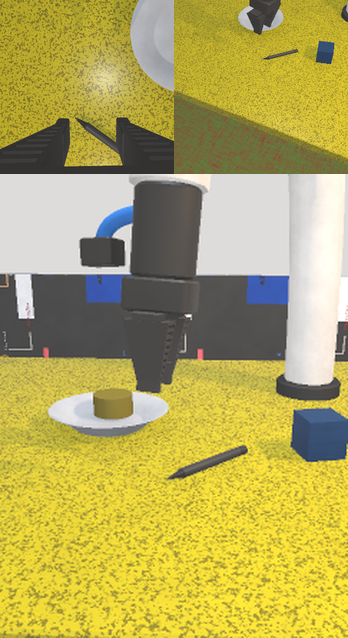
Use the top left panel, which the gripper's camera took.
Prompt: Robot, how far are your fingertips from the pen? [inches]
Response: 3.2

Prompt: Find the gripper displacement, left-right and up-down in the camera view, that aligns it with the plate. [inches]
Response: 3.6 to the right, 3.2 up

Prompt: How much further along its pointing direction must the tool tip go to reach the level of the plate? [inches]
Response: 2.9

